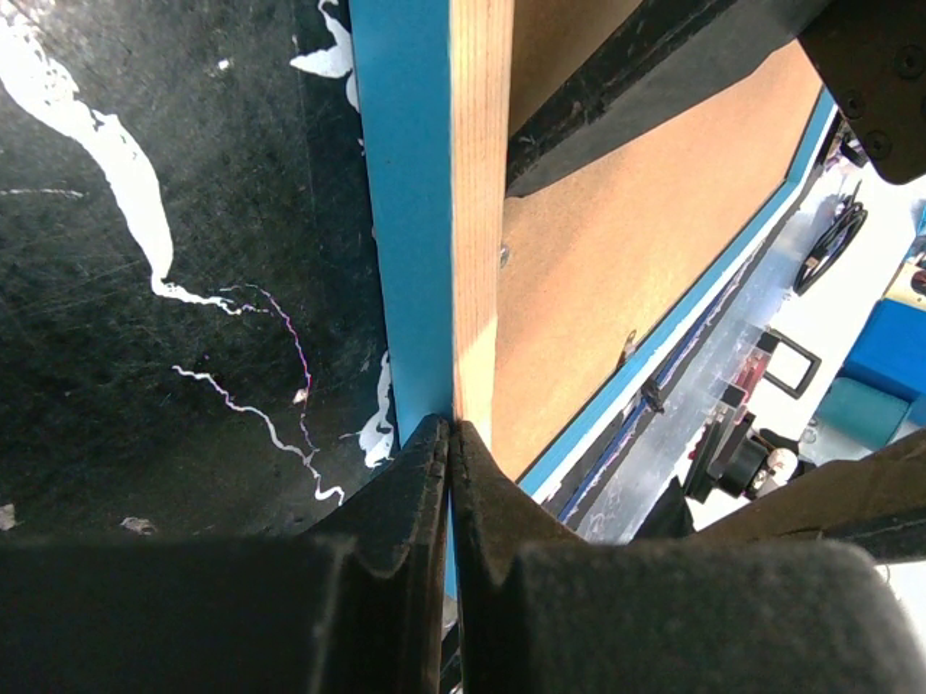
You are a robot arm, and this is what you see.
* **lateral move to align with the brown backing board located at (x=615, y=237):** 5 cm to the right.
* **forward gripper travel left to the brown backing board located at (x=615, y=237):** 8 cm.
